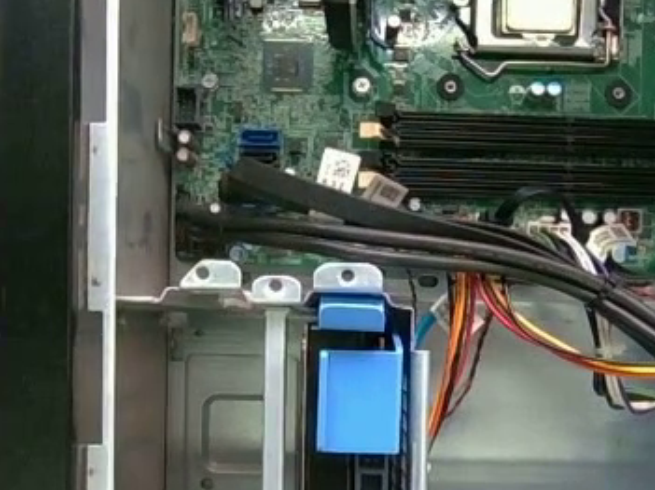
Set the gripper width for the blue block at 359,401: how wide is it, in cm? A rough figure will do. 2 centimeters
